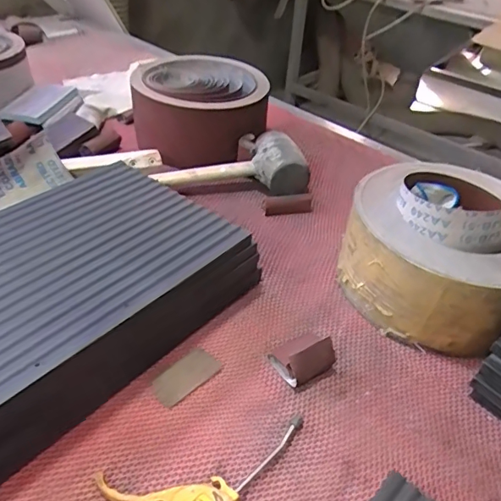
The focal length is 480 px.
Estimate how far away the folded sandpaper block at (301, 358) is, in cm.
52.0
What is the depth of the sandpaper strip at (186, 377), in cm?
51.2
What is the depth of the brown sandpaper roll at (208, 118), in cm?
88.6
